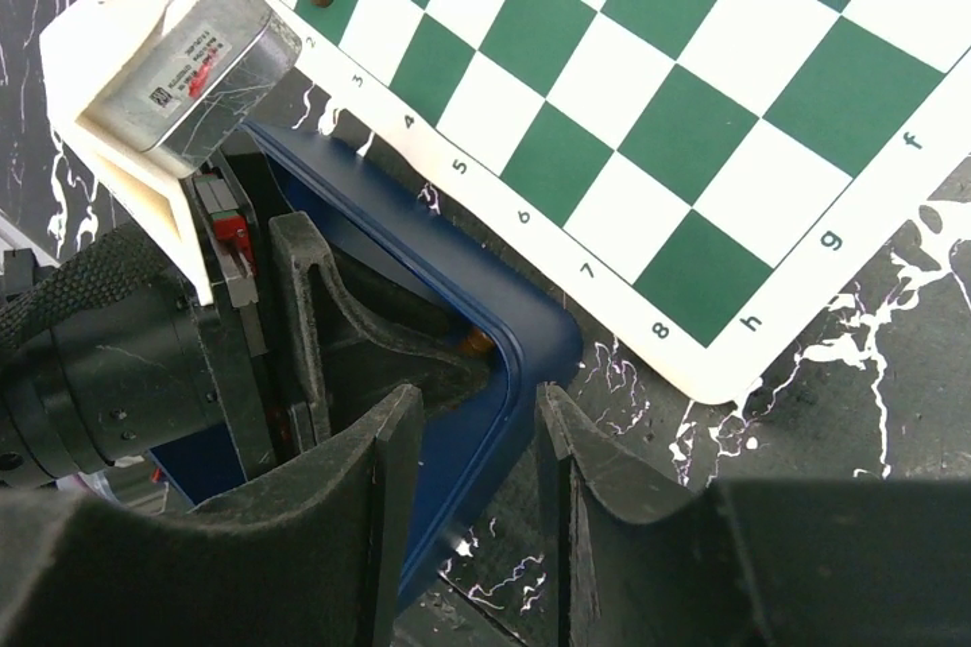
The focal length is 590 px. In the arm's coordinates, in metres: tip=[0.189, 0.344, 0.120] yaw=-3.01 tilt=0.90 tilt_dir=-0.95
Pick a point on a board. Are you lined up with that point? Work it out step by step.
Board: pixel (696, 147)
Spot straight below the gripper: (611, 347)
Gap right in the picture ≈ 0.032 m
Gap up in the picture ≈ 0.076 m
Picture right, in the arm's axes = (cos(yaw), sin(yaw)) = (cos(-3.01), sin(-3.01)) = (-0.991, -0.131)
Picture up, in the arm's axes = (-sin(yaw), cos(yaw)) = (0.131, -0.991)
Move = gap right × picture right + gap up × picture up = 0.032 × (-0.991, -0.131) + 0.076 × (0.131, -0.991) = (-0.022, -0.080) m
Target = tip + move = (0.189, 0.344) + (-0.022, -0.080) = (0.167, 0.264) m
Distance to move = √((-0.022)² + (-0.080)²) = 0.083 m
Lined up (within 0.02 m)? 0.083 ≥ 0.02, so no
